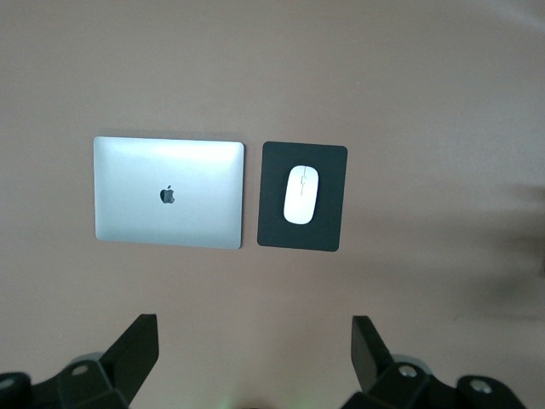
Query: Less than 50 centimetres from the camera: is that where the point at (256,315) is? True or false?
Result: false
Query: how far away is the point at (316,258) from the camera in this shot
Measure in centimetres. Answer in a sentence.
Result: From the viewpoint of this photo, the point at (316,258) is 66.8 centimetres away.
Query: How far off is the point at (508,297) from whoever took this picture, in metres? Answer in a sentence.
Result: In camera coordinates, the point at (508,297) has a depth of 0.656 metres.
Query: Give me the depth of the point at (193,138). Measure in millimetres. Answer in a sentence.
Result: The camera is separated from the point at (193,138) by 651 millimetres.
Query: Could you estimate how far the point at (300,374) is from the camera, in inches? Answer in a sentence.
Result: Seen from the camera, the point at (300,374) lies at a depth of 27.7 inches.
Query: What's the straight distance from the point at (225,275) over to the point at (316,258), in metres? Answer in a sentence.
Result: A straight line from the point at (225,275) to the point at (316,258) would be 0.191 metres long.
